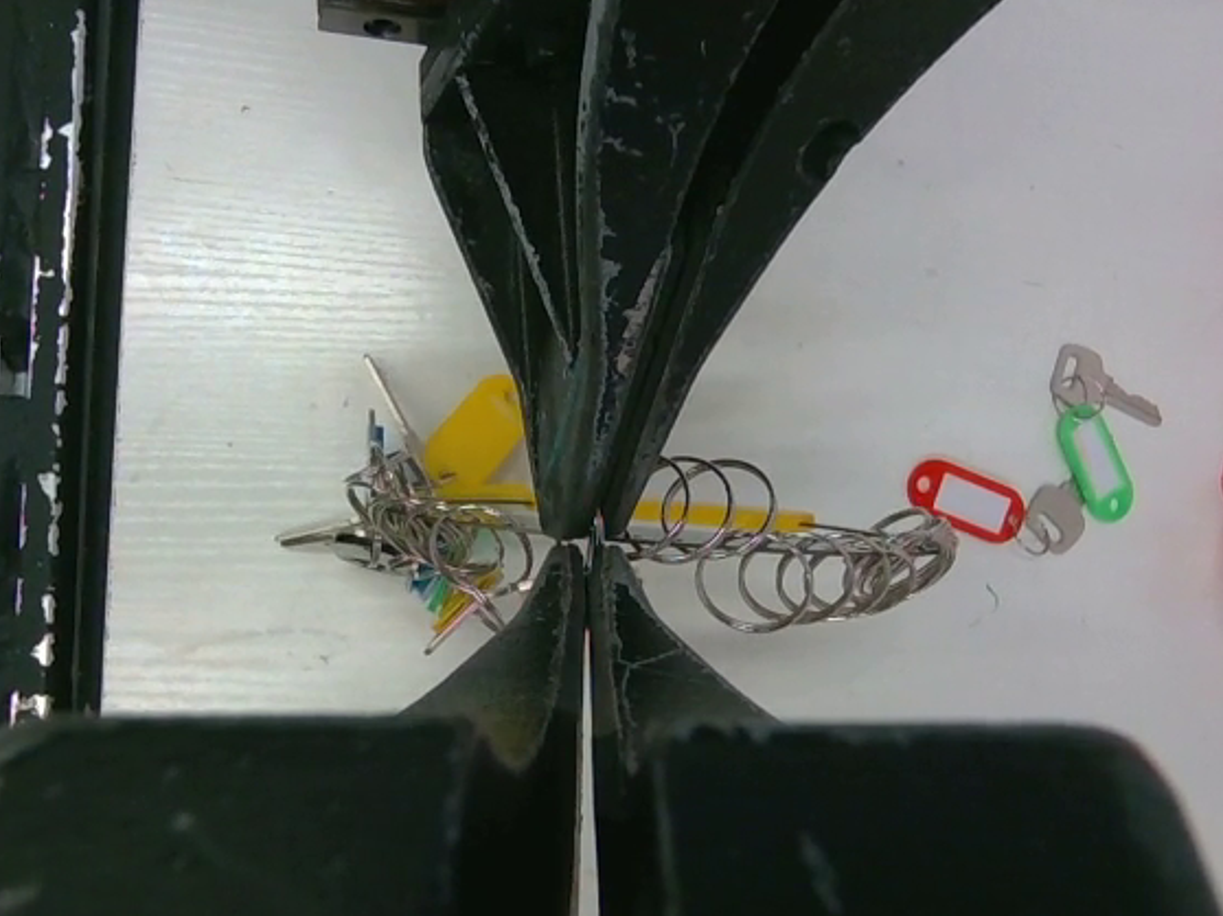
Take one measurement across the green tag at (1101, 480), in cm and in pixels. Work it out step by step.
Physical size ≈ 4.9 cm
Endpoints: (1071, 408), (1119, 521)
Apparent size = √((1119 − 1071)² + (521 − 408)²) = 123 px
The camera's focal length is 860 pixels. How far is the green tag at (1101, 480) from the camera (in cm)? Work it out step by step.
Depth = focal length × physical size / apparent size = 860 × 4.9 / 123 = 34.3 cm
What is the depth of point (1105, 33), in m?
0.344
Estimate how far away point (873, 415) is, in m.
0.312
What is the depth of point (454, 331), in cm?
28.2
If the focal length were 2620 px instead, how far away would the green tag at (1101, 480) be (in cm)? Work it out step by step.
Depth = focal length × physical size / apparent size = 2620 × 4.9 / 123 = 104.4 cm
